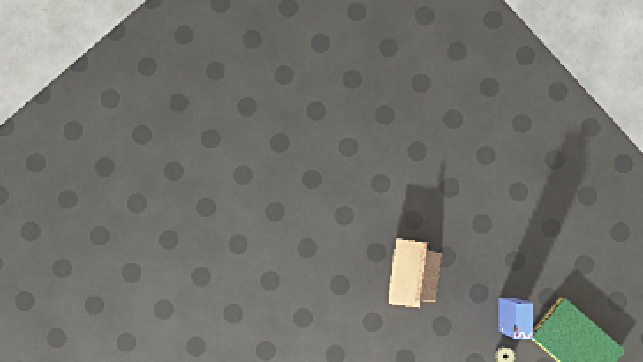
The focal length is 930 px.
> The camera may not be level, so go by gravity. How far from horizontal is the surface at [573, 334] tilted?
About 0 deg.
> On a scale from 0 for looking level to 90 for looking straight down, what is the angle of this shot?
About 84 deg.
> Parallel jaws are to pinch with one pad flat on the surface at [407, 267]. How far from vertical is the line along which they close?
About 0 deg.
